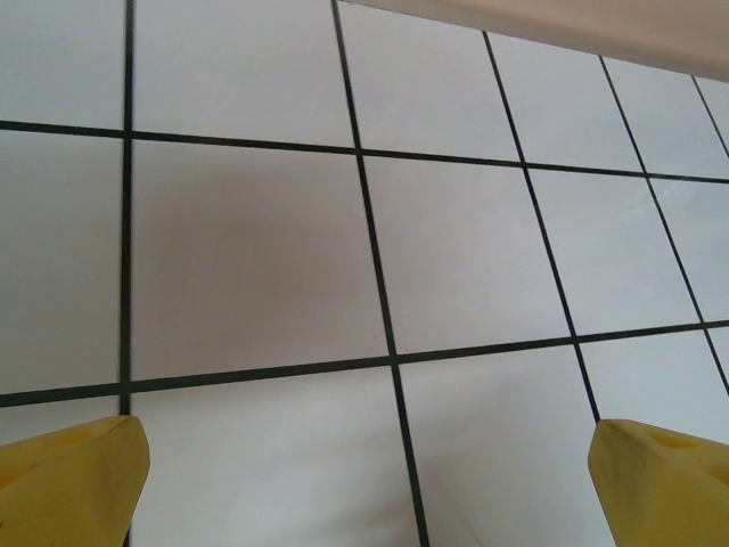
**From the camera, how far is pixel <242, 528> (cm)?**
14.9

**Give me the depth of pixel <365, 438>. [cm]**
17.3

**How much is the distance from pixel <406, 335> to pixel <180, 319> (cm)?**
9.1

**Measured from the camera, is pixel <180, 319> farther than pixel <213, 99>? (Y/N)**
N

